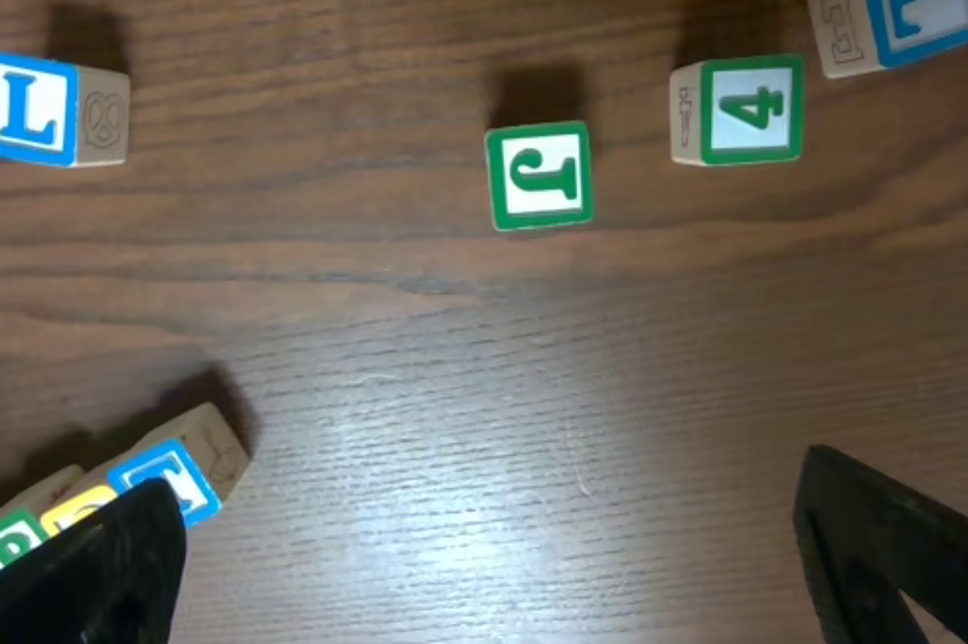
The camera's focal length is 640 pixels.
The along-axis distance from the fingertips to the green-framed block at pixel (4, 538) works out to 8.9cm.
For alignment with the green-framed block at pixel (4, 538), the direction of travel is left.
The forward distance from the fingertips along the gripper's pointing direction to the green-lettered cube at pixel (536, 153) is 11.7cm.
